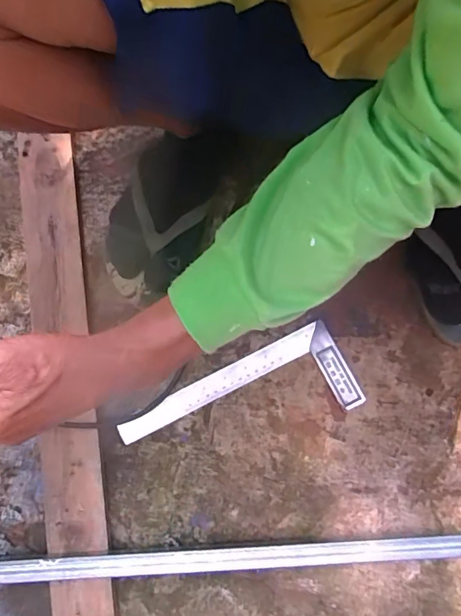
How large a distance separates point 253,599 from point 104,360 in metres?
0.321

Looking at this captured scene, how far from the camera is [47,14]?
200 millimetres

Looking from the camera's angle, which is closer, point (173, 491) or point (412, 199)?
point (412, 199)

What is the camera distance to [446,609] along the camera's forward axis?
0.425 meters

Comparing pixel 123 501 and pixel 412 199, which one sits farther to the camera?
pixel 123 501

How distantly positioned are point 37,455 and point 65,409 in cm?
23.8

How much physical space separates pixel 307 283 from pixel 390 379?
10.21 inches

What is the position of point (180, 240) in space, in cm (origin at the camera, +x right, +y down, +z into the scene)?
(-5.3, -7.0, 48.5)

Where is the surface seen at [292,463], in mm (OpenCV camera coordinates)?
(66, 167, 466)

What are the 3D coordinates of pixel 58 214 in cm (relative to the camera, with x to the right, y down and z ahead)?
(-19.6, -10.3, 52.1)

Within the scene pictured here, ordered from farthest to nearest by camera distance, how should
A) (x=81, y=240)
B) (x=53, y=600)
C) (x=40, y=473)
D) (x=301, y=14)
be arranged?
1. (x=81, y=240)
2. (x=40, y=473)
3. (x=53, y=600)
4. (x=301, y=14)

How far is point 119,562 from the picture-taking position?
40.4 centimetres

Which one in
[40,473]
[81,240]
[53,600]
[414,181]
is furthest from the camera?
[81,240]

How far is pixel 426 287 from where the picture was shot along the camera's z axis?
49.0 centimetres

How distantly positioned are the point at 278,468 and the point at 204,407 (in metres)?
0.102

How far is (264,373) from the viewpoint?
0.490m

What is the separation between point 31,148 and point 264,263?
395 mm

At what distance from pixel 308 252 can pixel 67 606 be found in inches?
15.98

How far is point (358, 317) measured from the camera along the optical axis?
51.0 centimetres

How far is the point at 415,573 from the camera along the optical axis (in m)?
0.435

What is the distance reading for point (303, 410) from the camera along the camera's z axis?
1.580 feet

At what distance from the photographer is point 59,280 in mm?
500

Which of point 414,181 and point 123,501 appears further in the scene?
point 123,501
